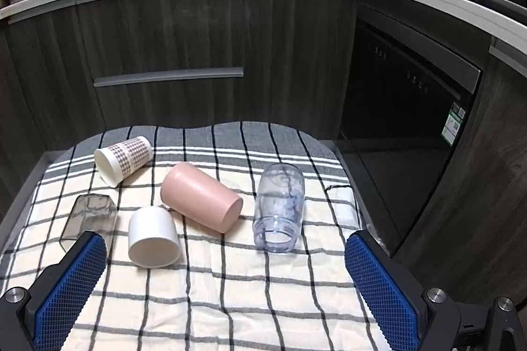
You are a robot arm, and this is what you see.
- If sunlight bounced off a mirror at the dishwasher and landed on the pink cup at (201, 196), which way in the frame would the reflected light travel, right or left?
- left
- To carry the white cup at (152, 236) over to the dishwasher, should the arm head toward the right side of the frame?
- yes
